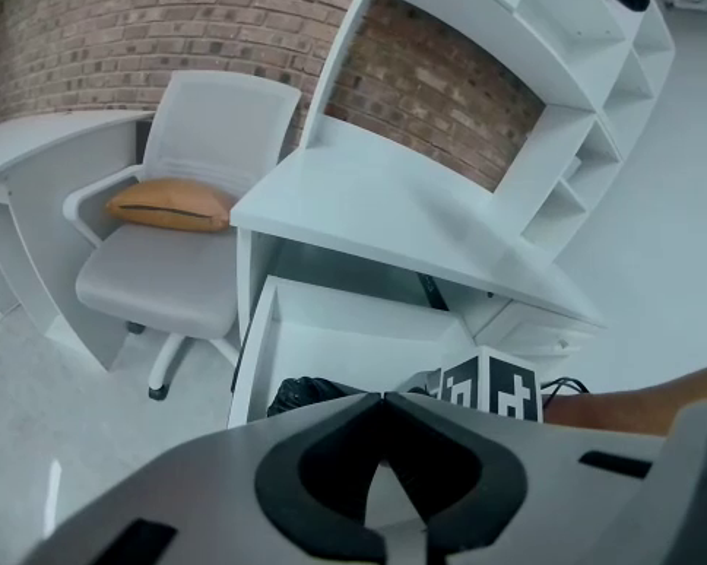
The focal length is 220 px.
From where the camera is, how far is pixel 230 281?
21.01 inches

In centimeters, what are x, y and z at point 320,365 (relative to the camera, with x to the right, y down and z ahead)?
(-5.0, 12.2, 31.4)

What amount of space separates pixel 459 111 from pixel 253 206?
829 mm

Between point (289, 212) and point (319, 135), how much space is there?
1.775ft

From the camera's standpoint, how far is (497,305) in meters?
0.320

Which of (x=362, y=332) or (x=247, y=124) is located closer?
(x=362, y=332)

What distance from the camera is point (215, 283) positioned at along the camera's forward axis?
0.508 metres

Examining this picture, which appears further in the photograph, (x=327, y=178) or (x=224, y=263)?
(x=224, y=263)

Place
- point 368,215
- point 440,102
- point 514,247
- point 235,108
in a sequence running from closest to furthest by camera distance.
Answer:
point 368,215, point 514,247, point 235,108, point 440,102

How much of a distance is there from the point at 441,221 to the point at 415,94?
0.569 metres

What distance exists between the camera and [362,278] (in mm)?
482

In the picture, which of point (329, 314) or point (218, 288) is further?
point (218, 288)

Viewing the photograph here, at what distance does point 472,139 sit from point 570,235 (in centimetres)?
54.5

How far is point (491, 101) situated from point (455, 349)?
88.0 cm

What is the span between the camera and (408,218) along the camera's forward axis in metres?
0.308

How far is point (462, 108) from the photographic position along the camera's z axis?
61.0 cm

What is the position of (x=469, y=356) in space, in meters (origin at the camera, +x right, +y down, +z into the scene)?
(0.087, 0.057, 0.148)

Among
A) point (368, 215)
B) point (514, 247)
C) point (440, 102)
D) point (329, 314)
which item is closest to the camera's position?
point (368, 215)

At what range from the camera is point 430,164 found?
0.675 m

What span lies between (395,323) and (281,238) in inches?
10.78

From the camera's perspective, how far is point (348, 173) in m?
0.396

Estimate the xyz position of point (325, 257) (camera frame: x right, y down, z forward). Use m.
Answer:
(-0.063, -0.055, 0.490)

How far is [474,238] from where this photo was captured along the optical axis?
1.200ft
